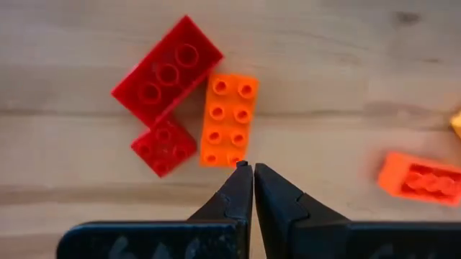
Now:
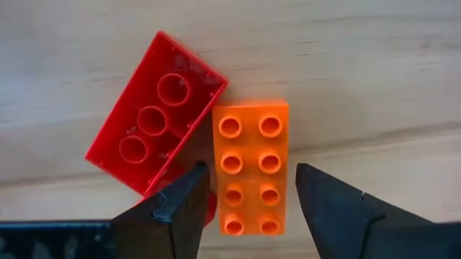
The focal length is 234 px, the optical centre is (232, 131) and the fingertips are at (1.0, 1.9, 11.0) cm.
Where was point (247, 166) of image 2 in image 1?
[227, 116]
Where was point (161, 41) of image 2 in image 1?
[186, 21]
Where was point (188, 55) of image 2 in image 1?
[201, 34]
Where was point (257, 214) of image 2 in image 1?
[228, 151]
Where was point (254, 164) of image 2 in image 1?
[232, 115]
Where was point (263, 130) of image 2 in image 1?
[242, 93]
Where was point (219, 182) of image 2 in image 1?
[205, 124]
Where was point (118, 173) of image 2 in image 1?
[133, 109]
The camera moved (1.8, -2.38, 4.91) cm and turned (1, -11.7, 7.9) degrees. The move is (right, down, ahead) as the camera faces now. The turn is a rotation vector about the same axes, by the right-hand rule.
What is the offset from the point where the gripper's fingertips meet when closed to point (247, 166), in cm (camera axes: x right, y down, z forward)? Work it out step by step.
Same point in image 1: (227, 116)
Lens distortion: small
Without the rotation = (227, 116) rotated by (-1, 11.7, -7.9) degrees = (273, 117)
Shift in y = 117 - 166 = -49 px
Pixels from centre = 117 - 131 = -14 px
Depth = (focal length * move down - pixels from centre * move ahead) / shift = (234 * (-2.38) - (-14) * 4.91) / (-49) = (-556.92 - (-68.74)) / (-49) = -488.18 / (-49) = 10.0 cm
Right of the camera = (x - centre x) * depth / focal length = (247 - 232) * 10.0 / 234 = 0.6 cm
Down from the camera = (y - centre y) * depth / focal length = (166 - 131) * 10.0 / 234 = 1.5 cm
From the fingertips = (right, down, depth) - fingertips = (0.6, 1.5, 10.0) - (1.0, 1.9, 11.0) = (-0.4, -0.4, -1.0) cm
Between the fingers? yes
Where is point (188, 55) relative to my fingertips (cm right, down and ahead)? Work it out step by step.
Same point in image 1: (201, 34)
Lens distortion: small
Without the rotation = (201, 34) rotated by (-1, 11.7, -7.9) degrees = (236, 42)
Shift in x = 236 - 188 = 48 px
Pixels from centre = 236 - 232 = 4 px
Depth = (focal length * move right - pixels from centre * move ahead) / shift = (234 * 1.8 - 4 * 4.91) / 48 = (421.2 - 19.64) / 48 = 401.56 / 48 = 8.4 cm
Right of the camera = (x - centre x) * depth / focal length = (188 - 232) * 8.4 / 234 = -1.6 cm
Down from the camera = (y - centre y) * depth / focal length = (55 - 131) * 8.4 / 234 = -2.7 cm
From the fingertips = (right, down, depth) - fingertips = (-1.6, -2.7, 8.4) - (1.0, 1.9, 11.0) = (-2.6, -4.6, -2.6) cm
Between the fingers? no
